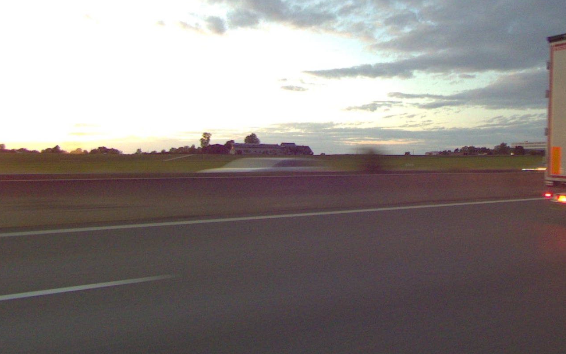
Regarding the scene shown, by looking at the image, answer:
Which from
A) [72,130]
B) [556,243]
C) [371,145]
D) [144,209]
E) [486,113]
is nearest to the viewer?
[556,243]

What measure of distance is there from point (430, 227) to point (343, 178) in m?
3.50

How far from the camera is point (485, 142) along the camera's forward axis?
8784 millimetres

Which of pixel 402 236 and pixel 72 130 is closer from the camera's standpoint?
pixel 402 236

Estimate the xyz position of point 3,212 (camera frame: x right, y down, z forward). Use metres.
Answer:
(-5.05, 0.60, 8.20)

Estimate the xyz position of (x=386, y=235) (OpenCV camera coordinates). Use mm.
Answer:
(1851, 998, 7772)

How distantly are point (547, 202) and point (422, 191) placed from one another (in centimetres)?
511

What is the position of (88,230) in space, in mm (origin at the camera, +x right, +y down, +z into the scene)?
(-3455, 904, 7997)

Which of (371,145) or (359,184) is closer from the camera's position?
(359,184)

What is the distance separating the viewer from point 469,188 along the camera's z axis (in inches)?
556

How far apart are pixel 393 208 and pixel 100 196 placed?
6971 mm

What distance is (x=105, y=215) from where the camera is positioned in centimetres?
886

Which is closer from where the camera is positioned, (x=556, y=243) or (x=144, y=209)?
(x=556, y=243)

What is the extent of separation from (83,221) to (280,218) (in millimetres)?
3903

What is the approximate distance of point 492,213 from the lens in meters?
10.8

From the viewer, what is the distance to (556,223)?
30.3 ft

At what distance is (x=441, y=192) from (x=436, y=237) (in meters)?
6.26

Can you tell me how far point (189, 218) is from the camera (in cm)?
949

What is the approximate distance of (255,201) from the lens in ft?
34.5

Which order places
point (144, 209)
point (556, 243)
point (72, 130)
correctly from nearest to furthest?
point (556, 243) → point (144, 209) → point (72, 130)

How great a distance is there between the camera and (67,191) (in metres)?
8.67

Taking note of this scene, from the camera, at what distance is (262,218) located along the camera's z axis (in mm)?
9492

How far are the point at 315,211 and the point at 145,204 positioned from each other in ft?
12.9
